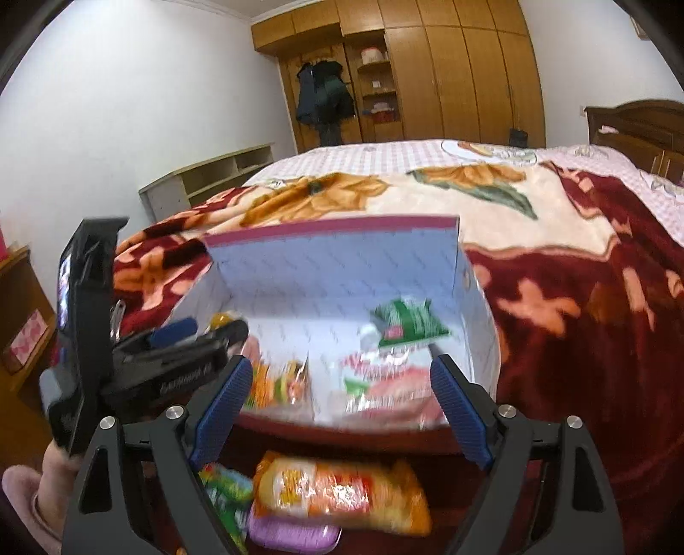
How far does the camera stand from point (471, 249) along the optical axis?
320mm

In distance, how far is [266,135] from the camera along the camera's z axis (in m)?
2.47

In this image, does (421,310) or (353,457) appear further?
(421,310)

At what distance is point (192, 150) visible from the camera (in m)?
1.54

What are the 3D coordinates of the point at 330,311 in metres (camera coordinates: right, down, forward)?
(-0.013, 0.025, 0.268)

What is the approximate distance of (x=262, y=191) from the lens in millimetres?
683

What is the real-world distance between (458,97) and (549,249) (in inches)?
102.33

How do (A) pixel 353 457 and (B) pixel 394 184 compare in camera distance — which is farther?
(B) pixel 394 184

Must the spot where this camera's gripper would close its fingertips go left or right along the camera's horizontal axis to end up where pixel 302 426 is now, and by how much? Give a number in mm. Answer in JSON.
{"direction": "left", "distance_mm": 23}

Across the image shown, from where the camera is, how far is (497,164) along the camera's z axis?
1.800 ft

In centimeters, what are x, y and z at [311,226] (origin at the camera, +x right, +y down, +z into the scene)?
(-3.0, -5.6, 24.2)

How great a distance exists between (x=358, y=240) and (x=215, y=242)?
164mm

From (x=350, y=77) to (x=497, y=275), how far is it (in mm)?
3291

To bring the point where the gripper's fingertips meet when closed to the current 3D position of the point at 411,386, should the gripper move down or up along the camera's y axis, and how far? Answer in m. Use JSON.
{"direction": "down", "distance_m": 0.023}

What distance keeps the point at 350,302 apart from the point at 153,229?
0.45m

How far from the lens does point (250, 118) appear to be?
2150mm

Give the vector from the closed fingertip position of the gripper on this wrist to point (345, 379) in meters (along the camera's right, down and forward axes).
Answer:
(0.000, 0.021, 0.027)

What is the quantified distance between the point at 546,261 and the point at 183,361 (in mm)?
378

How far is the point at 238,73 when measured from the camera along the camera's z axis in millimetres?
1825

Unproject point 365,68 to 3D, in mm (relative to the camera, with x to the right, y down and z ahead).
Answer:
(254, -2519, 2242)

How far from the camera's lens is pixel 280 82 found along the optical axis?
8.372 feet

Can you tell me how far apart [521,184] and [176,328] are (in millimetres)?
694

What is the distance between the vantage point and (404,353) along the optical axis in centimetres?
17.3

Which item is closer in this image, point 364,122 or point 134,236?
point 134,236

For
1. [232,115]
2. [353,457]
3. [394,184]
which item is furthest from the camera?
[232,115]

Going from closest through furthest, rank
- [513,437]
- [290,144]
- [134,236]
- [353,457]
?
[513,437] → [353,457] → [134,236] → [290,144]

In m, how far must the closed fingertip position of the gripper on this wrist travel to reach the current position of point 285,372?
0.07
